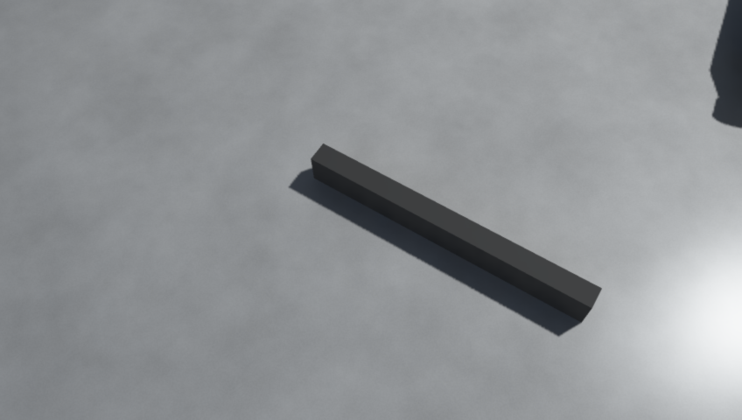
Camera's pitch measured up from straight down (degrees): 30°
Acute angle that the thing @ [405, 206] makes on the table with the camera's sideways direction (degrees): 32°
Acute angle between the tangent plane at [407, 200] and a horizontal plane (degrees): 0°
